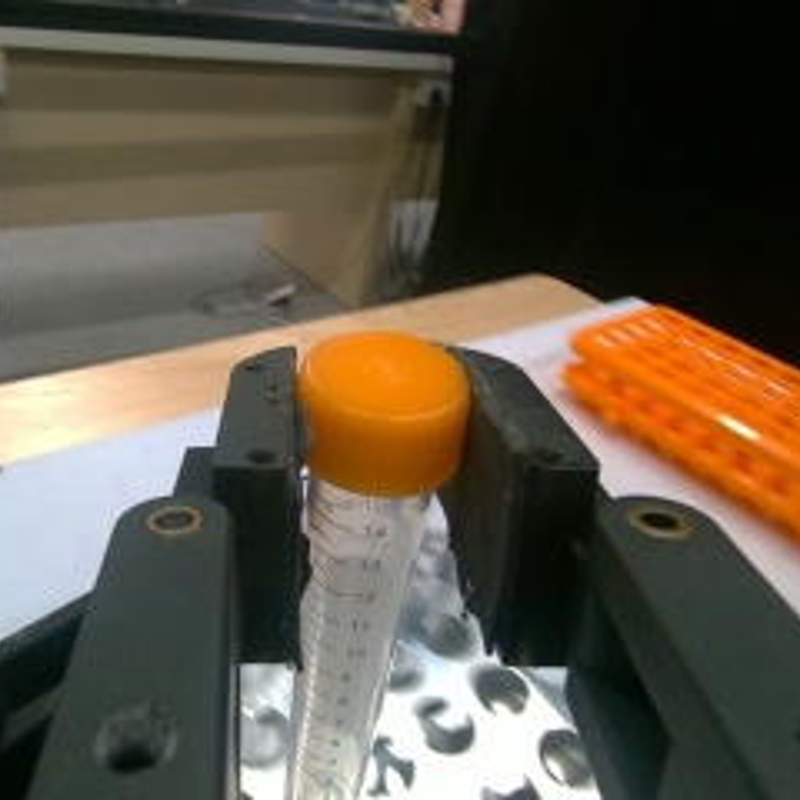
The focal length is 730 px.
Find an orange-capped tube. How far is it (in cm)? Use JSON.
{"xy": [381, 385], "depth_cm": 9.8}
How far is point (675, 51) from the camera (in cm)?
120.2
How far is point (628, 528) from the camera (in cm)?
7.2
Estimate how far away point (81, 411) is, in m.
0.455
